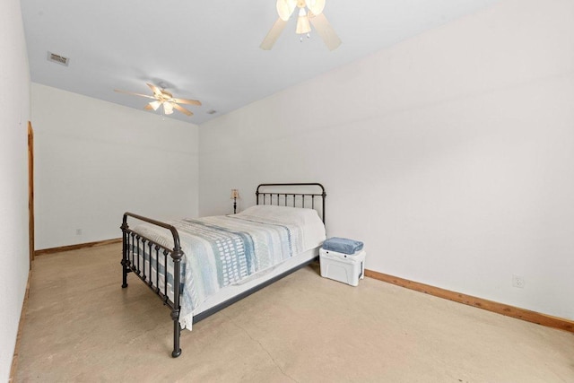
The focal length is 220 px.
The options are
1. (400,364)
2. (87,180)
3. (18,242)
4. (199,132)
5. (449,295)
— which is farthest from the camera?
(199,132)

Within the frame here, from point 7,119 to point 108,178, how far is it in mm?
3691

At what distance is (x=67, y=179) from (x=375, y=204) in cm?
544

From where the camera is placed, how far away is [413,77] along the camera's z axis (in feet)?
8.80

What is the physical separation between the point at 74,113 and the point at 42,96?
450mm

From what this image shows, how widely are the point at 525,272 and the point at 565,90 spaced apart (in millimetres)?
1671

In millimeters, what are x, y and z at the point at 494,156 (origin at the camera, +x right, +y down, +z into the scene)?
(2091, -352, 2217)

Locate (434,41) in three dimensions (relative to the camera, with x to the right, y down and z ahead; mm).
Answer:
(1695, -1721, 2529)

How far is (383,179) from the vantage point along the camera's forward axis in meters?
2.91

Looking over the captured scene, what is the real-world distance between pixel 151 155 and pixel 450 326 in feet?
19.9

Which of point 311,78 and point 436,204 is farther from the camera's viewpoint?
point 311,78

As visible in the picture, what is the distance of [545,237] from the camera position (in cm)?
201

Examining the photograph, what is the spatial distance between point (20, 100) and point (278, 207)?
3059 millimetres

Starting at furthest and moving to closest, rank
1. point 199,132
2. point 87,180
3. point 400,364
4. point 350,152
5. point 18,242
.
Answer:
point 199,132 > point 87,180 > point 350,152 > point 18,242 > point 400,364

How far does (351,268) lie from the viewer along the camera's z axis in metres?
2.78

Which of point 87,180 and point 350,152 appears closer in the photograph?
point 350,152

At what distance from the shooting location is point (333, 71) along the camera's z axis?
3.37m

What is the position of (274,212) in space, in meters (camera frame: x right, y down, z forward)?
(-0.19, 0.32, 3.43)

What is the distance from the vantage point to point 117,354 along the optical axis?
5.36 ft

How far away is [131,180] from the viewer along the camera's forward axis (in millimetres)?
4910

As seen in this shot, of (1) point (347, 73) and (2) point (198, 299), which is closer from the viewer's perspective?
(2) point (198, 299)

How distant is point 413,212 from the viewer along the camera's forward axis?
106 inches

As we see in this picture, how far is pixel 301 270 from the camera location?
3.33 metres
